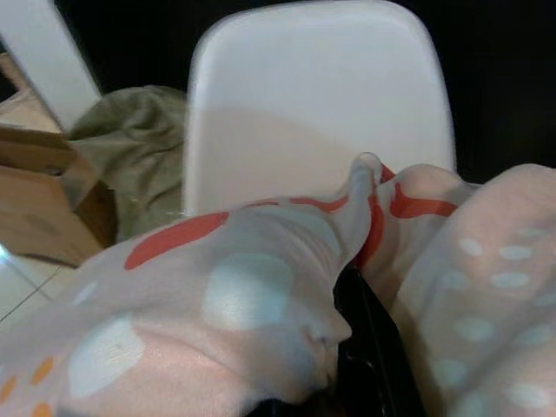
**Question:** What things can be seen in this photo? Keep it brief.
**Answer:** Patterned pink fabric, a white chair-like object, a cardboard box, greenish cloth, a black gripper and a tiled floor.

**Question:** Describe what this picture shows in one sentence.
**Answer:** Pink fabric with white, red and orange patterns is bunched up around a dark gripper in front of a smooth white surface like a chair, with an open cardboard box and a greenish-brown cloth off to the left.

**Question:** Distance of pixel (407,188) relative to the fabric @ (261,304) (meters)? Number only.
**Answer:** 0.093

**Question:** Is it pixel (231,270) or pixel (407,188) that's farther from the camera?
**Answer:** pixel (407,188)

